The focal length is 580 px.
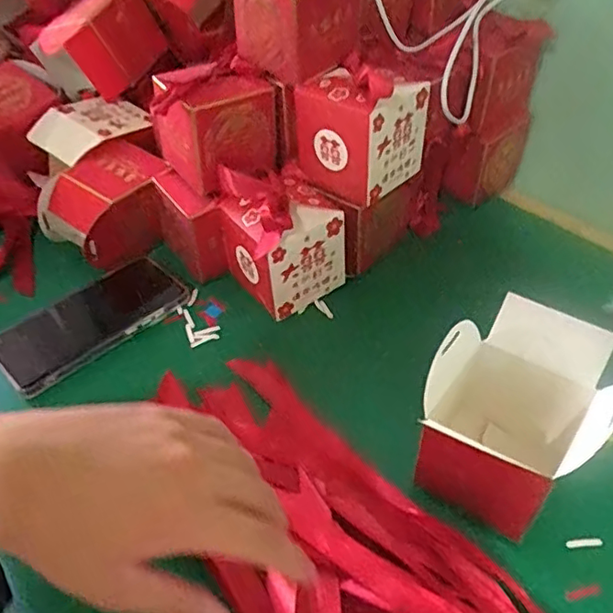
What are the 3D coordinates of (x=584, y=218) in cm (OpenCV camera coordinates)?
(32.0, -10.1, 67.1)

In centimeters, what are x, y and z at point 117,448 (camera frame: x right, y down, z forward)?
(-9.0, 6.7, 27.7)

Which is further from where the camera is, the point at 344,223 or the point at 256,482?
the point at 344,223

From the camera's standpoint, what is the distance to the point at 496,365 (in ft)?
1.38

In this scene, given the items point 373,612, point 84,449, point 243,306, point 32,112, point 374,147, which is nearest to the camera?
point 84,449

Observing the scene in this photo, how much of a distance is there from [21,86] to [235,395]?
396 mm

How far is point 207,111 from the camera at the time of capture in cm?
48.5

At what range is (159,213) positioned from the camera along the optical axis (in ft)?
1.85

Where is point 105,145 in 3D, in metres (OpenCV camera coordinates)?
(-0.207, -0.166, 0.599)

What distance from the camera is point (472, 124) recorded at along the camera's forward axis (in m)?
0.58

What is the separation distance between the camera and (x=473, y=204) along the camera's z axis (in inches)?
26.06

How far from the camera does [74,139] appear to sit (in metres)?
0.65

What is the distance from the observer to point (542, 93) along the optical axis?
628 mm

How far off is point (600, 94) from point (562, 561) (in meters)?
0.48

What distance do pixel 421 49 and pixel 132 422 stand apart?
1.474 ft

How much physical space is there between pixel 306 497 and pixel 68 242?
14.33 inches

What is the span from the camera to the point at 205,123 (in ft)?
1.60

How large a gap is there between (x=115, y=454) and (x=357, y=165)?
33.3 cm

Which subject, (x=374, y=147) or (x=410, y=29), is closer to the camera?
(x=374, y=147)

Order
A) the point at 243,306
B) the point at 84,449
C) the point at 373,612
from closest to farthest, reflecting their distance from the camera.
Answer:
the point at 84,449
the point at 373,612
the point at 243,306

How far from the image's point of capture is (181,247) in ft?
1.93

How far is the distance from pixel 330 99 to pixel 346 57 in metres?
0.06
